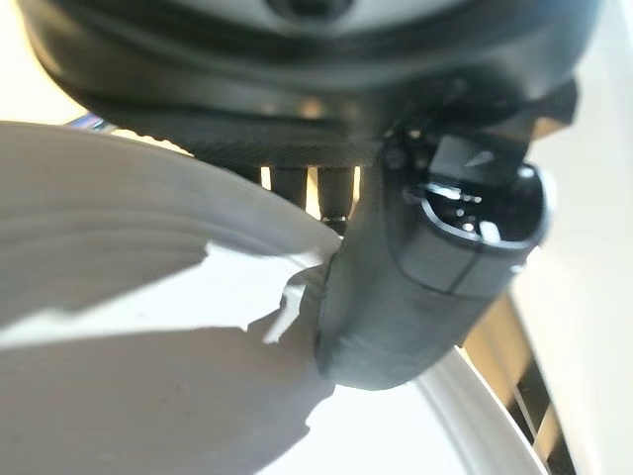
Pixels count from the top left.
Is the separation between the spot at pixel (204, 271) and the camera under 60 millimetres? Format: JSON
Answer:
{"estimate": false}
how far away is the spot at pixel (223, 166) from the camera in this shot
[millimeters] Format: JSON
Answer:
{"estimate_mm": 87}
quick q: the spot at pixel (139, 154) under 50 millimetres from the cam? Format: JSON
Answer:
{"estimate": false}
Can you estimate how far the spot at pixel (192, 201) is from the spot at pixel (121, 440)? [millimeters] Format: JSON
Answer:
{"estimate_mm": 65}
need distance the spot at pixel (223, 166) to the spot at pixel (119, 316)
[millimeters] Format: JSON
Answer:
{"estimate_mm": 52}
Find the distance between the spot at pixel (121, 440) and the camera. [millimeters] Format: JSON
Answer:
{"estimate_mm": 76}
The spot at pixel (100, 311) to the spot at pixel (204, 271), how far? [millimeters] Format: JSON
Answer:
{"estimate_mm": 29}
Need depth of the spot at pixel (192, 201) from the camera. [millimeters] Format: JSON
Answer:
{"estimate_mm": 87}
